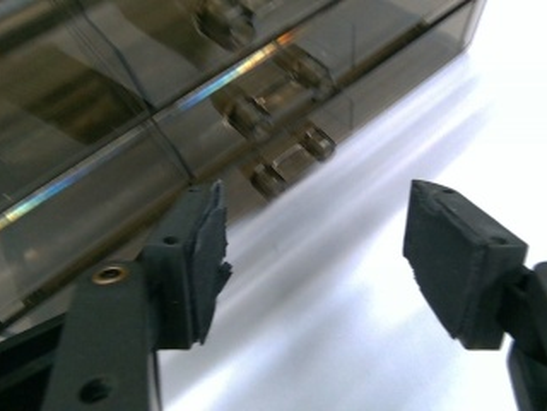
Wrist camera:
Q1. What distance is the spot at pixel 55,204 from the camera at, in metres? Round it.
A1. 0.10

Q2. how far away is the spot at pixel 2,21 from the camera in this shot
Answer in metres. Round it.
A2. 0.07

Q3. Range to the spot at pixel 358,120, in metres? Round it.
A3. 0.16

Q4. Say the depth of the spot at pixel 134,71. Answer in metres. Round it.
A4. 0.09

